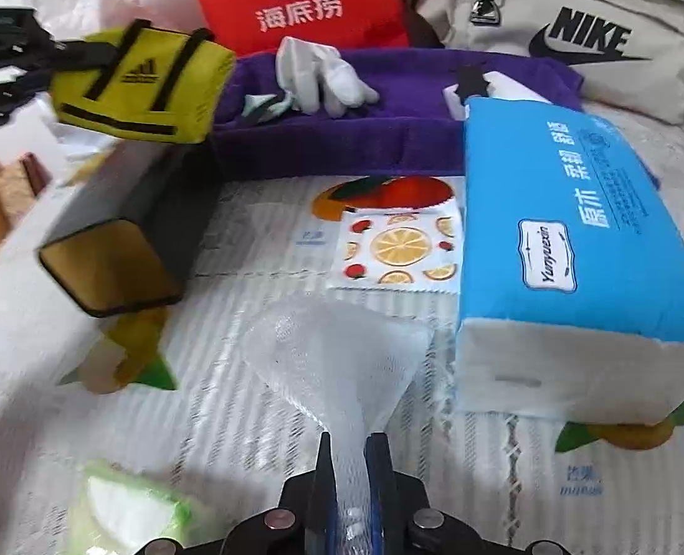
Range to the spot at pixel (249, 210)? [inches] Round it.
The spot at pixel (249, 210) sits about 10 inches away.

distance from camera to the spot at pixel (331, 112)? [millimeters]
Somewhere near 303 millimeters.

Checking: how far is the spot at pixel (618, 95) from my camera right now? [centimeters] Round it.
About 30 centimeters from the camera.

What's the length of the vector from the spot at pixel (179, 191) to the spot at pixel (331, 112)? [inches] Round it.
Approximately 6 inches.

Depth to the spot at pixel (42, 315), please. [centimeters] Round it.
Close to 22 centimeters.

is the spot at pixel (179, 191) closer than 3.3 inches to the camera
Nope

